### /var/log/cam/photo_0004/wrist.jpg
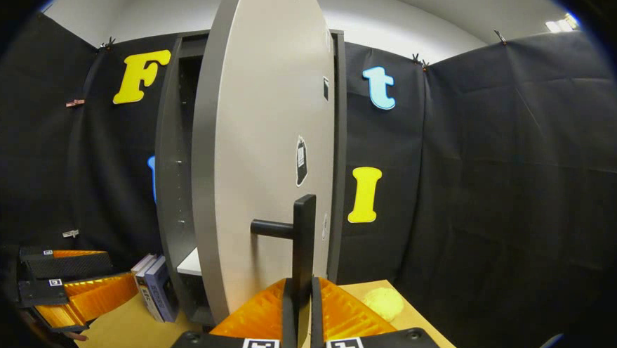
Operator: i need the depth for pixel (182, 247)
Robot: I'd estimate 0.460 m.
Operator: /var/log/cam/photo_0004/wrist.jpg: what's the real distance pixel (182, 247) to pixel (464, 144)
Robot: 1.136 m or so.
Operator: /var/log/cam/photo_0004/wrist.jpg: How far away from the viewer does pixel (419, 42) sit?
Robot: That's 1.072 m.
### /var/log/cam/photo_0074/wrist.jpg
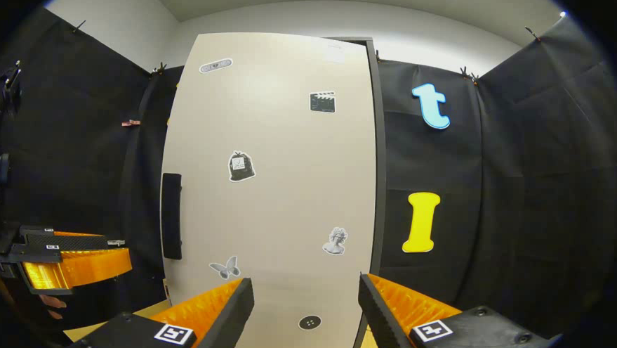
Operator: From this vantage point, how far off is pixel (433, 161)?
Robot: It's roughly 0.845 m from the lens.
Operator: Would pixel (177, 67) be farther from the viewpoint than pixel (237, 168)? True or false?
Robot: True
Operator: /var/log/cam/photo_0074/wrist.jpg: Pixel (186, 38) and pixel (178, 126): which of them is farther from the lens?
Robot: I think pixel (186, 38).
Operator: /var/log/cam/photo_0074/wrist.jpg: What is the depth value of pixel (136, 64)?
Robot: 0.885 m from the camera.
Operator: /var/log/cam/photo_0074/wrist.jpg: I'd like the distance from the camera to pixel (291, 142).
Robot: Its depth is about 0.345 m.
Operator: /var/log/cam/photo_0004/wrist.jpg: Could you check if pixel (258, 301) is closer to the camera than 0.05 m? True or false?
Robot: False
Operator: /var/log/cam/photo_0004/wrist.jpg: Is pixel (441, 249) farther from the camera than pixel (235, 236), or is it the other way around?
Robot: Pixel (441, 249) is deeper.
